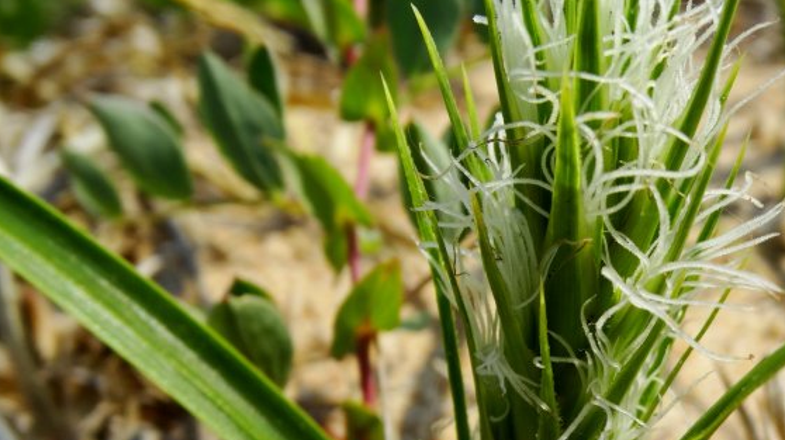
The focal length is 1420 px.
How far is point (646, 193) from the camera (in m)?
0.122
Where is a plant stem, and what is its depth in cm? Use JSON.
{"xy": [369, 347], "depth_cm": 17.0}
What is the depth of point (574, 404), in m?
0.128
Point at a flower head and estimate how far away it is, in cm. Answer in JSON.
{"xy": [585, 200], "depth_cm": 12.0}
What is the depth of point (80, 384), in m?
0.208
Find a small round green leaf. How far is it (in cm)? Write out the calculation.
Location: (241, 124)
Edges: (204, 55), (277, 190)
Span in pixels = sqrt((277 - 204)**2 + (190 - 55)**2) = 153 px
True span ~ 1.9 cm
Depth = focal length * true span / span in pixels = 1420 * 1.9 / 153 = 17.6 cm
